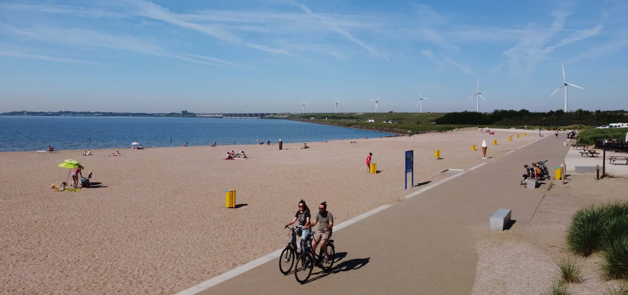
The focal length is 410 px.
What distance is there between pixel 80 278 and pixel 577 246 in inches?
359

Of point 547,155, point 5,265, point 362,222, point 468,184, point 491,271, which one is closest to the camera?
point 491,271

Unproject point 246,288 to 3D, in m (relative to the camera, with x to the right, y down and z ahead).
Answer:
(-1.10, 2.27, 6.68)

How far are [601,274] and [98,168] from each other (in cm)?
2611

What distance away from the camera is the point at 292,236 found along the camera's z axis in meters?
7.18

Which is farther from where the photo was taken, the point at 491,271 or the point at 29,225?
the point at 29,225

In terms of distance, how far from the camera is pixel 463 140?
5216cm

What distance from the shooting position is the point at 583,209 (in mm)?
9414

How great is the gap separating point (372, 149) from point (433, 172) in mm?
18650

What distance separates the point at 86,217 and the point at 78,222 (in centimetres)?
66

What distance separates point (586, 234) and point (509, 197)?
6.32 meters

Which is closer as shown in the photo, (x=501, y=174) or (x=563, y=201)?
(x=563, y=201)

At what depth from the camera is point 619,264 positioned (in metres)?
6.12

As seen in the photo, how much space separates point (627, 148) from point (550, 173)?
12396 mm

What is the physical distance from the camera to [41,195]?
52.9 feet

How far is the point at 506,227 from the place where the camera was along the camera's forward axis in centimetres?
975

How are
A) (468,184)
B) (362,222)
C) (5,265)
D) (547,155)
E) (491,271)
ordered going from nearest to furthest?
1. (491,271)
2. (5,265)
3. (362,222)
4. (468,184)
5. (547,155)

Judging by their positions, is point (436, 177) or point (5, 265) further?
point (436, 177)

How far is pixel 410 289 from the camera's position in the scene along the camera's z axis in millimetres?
6418

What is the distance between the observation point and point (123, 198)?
15.6 metres

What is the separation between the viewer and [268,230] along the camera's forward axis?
35.6ft

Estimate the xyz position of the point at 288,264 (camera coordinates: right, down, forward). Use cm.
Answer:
(-45, 204, 723)

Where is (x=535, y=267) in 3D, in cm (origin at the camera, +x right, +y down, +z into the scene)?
(380, 206, 709)
